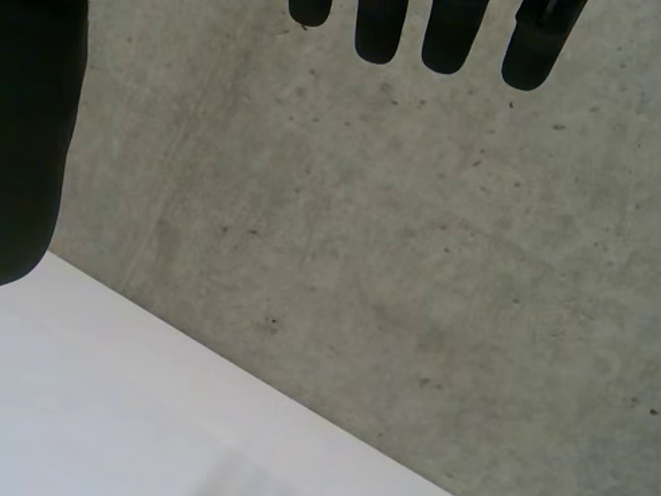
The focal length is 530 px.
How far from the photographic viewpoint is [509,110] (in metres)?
0.62

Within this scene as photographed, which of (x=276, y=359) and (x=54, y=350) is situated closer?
(x=54, y=350)

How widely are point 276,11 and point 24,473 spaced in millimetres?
560

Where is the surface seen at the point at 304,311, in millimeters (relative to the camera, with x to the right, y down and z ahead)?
(-34, 81, 682)

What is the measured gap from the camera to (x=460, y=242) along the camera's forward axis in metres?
0.64

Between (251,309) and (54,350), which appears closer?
(54,350)

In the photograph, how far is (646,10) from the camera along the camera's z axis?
589 mm

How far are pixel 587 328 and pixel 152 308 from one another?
0.54 meters

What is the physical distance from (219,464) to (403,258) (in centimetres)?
31.6

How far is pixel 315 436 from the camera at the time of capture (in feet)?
2.07

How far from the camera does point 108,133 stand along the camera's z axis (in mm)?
700

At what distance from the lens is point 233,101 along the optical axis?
669 mm

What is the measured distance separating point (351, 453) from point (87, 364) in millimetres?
320

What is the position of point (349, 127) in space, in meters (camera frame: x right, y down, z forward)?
(0.023, -0.149, 0.650)

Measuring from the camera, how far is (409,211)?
25.55 inches

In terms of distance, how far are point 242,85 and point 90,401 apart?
1.357ft

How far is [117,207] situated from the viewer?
708mm

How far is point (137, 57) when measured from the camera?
0.68 meters

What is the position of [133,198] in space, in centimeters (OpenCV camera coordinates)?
(-26.9, -6.8, 70.3)

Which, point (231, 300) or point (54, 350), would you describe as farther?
point (231, 300)

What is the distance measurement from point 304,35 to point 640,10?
0.37m
